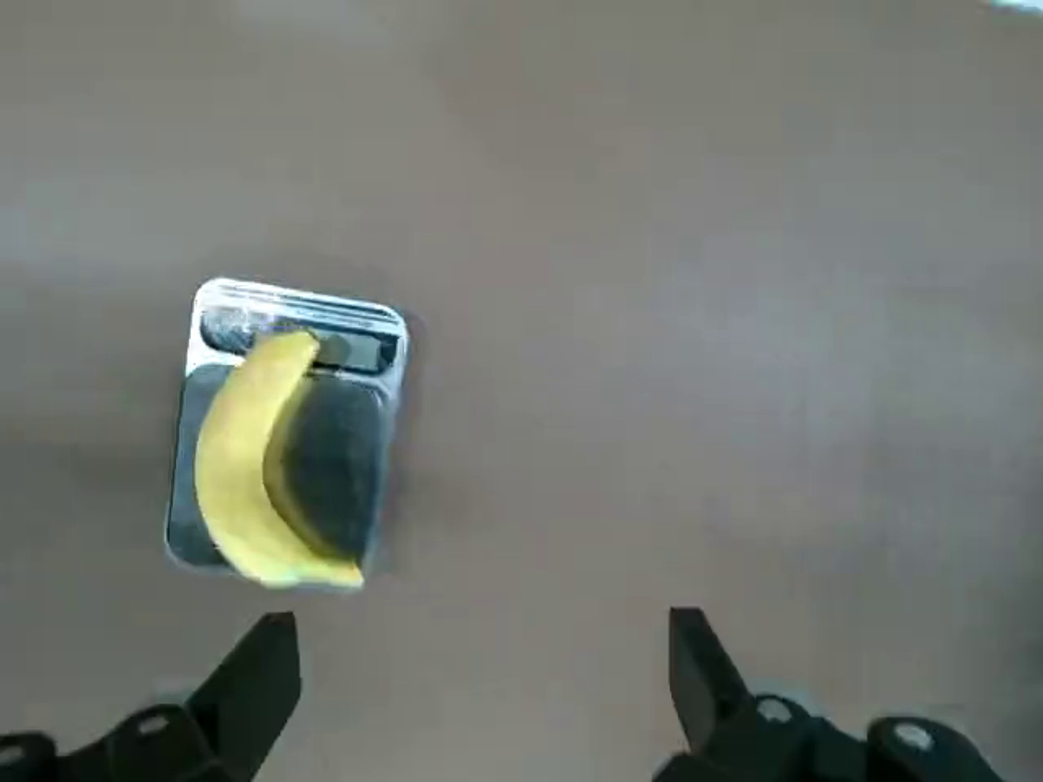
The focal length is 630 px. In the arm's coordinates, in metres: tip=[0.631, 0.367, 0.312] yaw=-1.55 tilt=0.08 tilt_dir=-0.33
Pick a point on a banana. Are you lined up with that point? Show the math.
Banana: at (272, 549)
Spot straight below the gripper: (501, 454)
Error right in the image ≈ -0.146 m
Error up in the image ≈ -0.053 m
Image right, in the arm's axes = (cos(yaw), sin(yaw)) = (cos(-1.55), sin(-1.55)) = (0.021, -1.000)
Image up, in the arm's axes = (-sin(yaw), cos(yaw)) = (1.000, 0.021)
Move = error right × image right + error up × image up = -0.146 × (0.021, -1.000) + (-0.053) × (1.000, 0.021) = (-0.056, 0.145) m
New position = tip + move = (0.631, 0.367) + (-0.056, 0.145) = (0.575, 0.512) m
Length of the move = √((-0.056)² + 0.145²) = 0.155 m
Lined up (within 0.02 m)? 0.155 ≥ 0.02, so no
